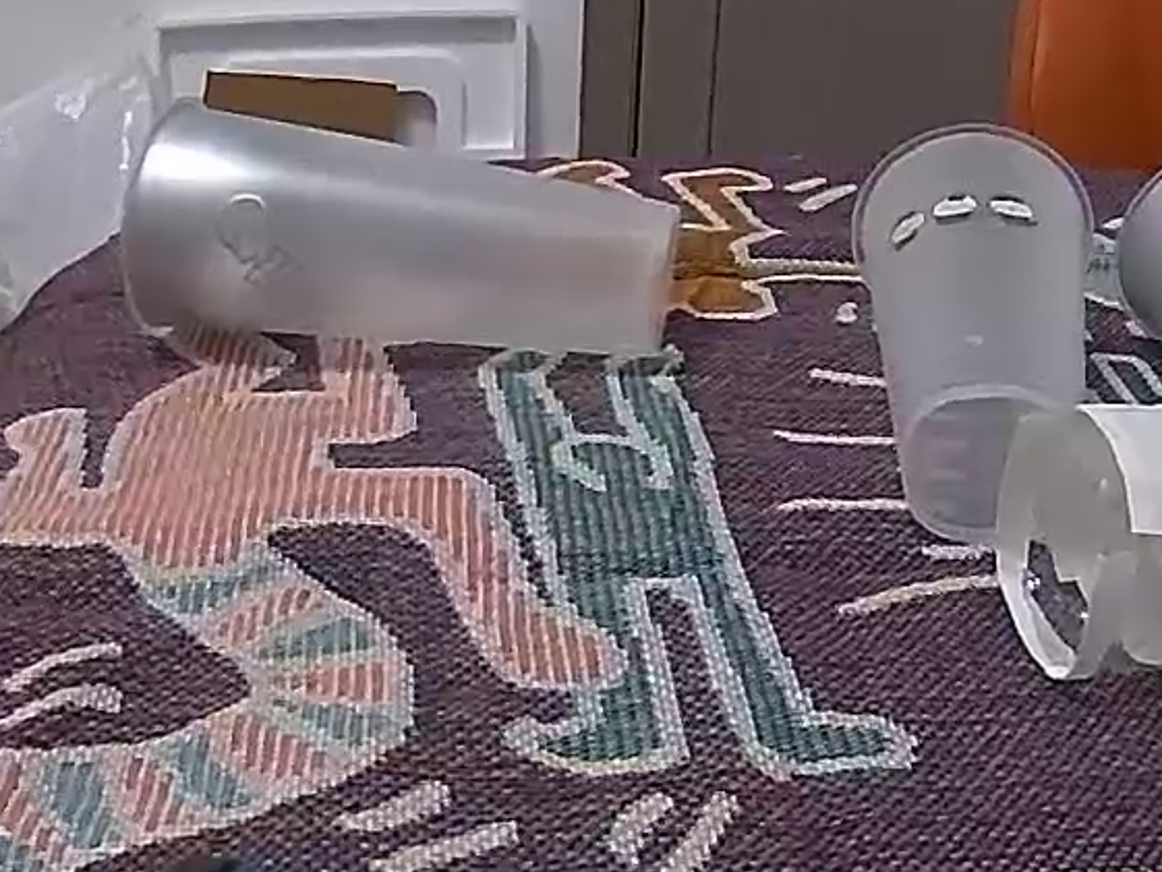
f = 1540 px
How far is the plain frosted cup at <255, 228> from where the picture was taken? From where the picture was taken, the plain frosted cup at <255, 228> is about 49cm away.
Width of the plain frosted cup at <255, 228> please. The estimated width of the plain frosted cup at <255, 228> is 7cm.
